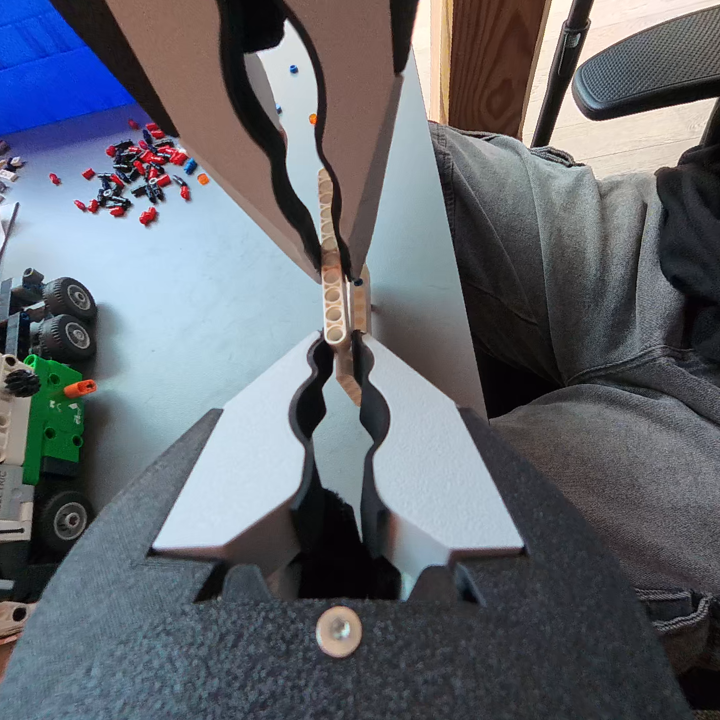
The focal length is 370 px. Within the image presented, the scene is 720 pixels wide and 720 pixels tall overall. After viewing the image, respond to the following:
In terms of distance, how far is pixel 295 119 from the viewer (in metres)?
0.312

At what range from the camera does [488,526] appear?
0.221 feet

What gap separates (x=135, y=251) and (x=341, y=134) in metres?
0.240

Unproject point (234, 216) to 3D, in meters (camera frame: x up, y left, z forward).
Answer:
(0.105, 0.094, 0.274)

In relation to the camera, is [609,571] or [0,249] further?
[0,249]

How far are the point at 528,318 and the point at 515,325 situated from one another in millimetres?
15

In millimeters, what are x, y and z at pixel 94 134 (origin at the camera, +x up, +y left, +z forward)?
(219, 260, 359)

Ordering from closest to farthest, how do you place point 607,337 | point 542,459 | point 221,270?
point 221,270 → point 542,459 → point 607,337

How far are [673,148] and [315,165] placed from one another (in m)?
1.337

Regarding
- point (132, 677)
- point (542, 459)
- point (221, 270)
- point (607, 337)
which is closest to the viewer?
point (132, 677)

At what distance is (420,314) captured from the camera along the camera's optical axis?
21.2 cm

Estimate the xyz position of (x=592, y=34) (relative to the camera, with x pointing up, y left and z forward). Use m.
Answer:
(1.206, -0.859, 1.464)

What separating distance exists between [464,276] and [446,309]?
0.606ft

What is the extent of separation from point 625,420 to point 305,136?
1.125 ft

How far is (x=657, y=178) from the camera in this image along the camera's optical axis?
0.365 m

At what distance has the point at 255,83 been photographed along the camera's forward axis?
0.414 ft

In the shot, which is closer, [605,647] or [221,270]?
[605,647]

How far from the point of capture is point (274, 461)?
7.9 centimetres

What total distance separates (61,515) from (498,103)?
94.4 cm

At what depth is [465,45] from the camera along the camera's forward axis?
68.5 cm

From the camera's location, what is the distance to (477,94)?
760 millimetres

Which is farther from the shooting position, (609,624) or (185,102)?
(185,102)

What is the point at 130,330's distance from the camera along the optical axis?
243 mm
